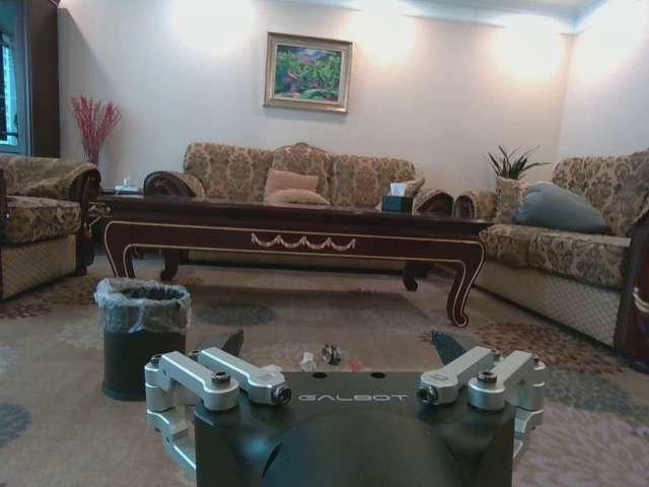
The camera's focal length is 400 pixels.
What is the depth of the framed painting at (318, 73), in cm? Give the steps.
True span ≈ 77.6 cm
Opposite edges: (266, 69), (349, 76)
Apparent span = sqrt((349 - 266)^2 + (76 - 69)^2) = 83 px
Distance from the camera = focal length * true span / apparent span = 400 * 77.6 / 83 = 374.0 cm
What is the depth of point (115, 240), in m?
1.665
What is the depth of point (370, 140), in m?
3.846
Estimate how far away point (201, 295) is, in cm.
213.8
